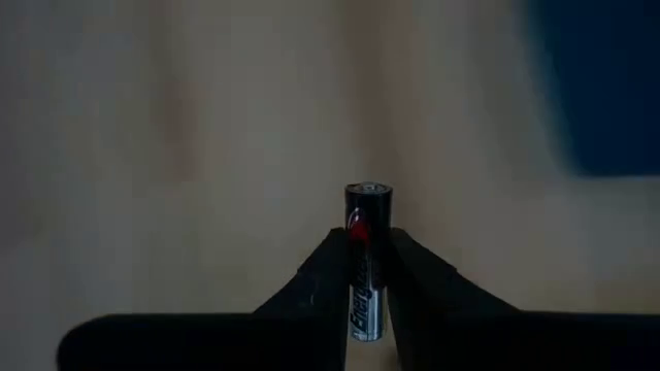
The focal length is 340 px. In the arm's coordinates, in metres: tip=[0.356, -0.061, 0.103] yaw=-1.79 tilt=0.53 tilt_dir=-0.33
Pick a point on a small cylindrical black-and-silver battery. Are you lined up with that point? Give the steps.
Small cylindrical black-and-silver battery: at (367, 258)
Spot straight below the gripper: (338, 243)
Gap right in the image ≈ -0.003 m
Gap up in the image ≈ -0.004 m
Image right, in the arm's axes = (cos(yaw), sin(yaw)) = (cos(-1.79), sin(-1.79)) = (-0.217, -0.976)
Image up, in the arm's axes = (-sin(yaw), cos(yaw)) = (0.976, -0.217)
Move = gap right · image right + gap up · image up = -0.003 · (-0.217, -0.976) + (-0.004) · (0.976, -0.217) = (-0.003, 0.004) m
Target = tip + move = (0.356, -0.061) + (-0.003, 0.004) = (0.353, -0.057) m
Distance to move = √((-0.003)² + 0.004²) = 0.005 m
Lined up (within 0.02 m)? 0.005 < 0.02, so yes
